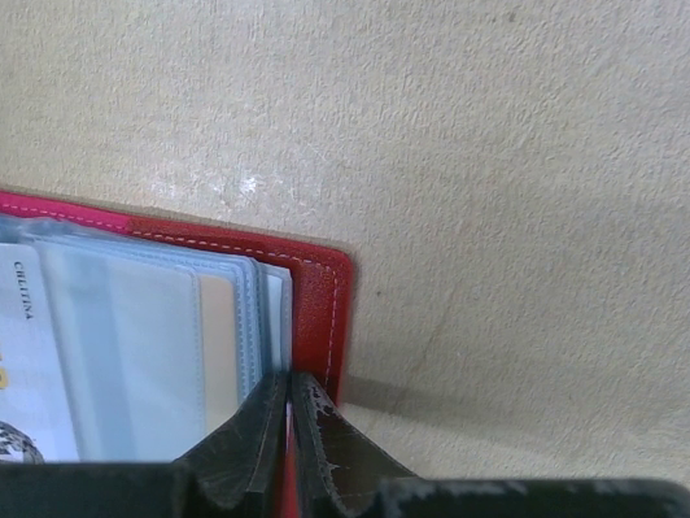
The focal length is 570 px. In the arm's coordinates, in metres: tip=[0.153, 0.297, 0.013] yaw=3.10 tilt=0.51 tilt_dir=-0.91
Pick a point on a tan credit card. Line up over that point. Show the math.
Tan credit card: pixel (218, 295)
Where the gripper would land: (296, 377)
Error right in the image: about -0.016 m
Error up in the image: about 0.027 m
Image right, in the arm's axes = (cos(yaw), sin(yaw)) = (cos(3.10), sin(3.10)) = (-0.999, 0.042)
Image up, in the arm's axes = (-sin(yaw), cos(yaw)) = (-0.042, -0.999)
Move = error right * image right + error up * image up = -0.016 * (-0.999, 0.042) + 0.027 * (-0.042, -0.999) = (0.015, -0.028) m
Goal = tip + move = (0.153, 0.297) + (0.015, -0.028) = (0.168, 0.269) m
Distance to move = sqrt(0.015^2 + (-0.028)^2) = 0.032 m
Lined up already (within 0.02 m)? 0.032 >= 0.02, so no
